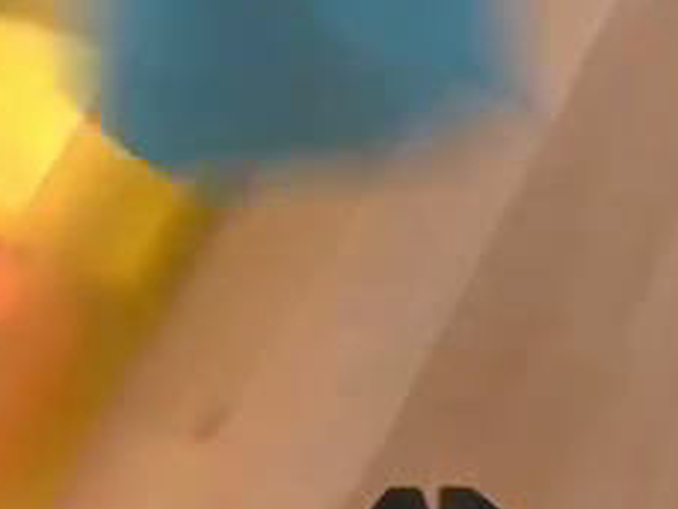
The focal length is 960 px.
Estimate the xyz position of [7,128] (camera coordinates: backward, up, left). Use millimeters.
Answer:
(-311, 39, 105)

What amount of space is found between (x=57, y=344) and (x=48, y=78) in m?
0.094

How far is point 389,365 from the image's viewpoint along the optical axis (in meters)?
0.263

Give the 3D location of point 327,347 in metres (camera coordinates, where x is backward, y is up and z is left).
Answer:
(-0.274, -0.027, 0.003)

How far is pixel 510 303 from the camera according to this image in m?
0.262

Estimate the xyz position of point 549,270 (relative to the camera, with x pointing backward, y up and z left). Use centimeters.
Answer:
(-26.5, -0.5, -5.8)

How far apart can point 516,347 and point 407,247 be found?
0.051 metres

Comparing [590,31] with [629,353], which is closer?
[629,353]

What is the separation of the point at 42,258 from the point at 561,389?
0.150m

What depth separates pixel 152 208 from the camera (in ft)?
1.014

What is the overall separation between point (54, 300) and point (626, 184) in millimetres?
168

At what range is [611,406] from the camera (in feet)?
0.763

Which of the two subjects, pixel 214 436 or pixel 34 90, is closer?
pixel 214 436

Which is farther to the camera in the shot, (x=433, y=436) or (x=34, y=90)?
(x=34, y=90)

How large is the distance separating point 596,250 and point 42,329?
0.159 metres

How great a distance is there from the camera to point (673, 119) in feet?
0.931

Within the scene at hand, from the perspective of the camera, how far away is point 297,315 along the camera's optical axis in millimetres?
285

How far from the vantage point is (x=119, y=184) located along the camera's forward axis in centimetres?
29.9

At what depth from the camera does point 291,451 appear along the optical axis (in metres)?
0.255

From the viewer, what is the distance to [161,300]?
0.308m
